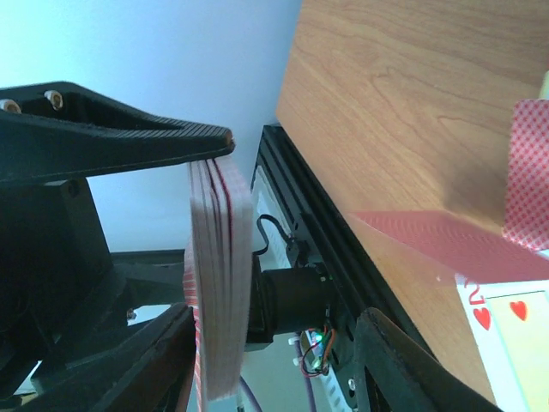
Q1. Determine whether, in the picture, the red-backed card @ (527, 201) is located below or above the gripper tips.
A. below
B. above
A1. B

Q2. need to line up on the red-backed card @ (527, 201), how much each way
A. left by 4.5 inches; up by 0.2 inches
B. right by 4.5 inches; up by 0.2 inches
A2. B

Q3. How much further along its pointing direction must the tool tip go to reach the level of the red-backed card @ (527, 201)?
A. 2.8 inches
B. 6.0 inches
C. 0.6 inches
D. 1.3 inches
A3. A

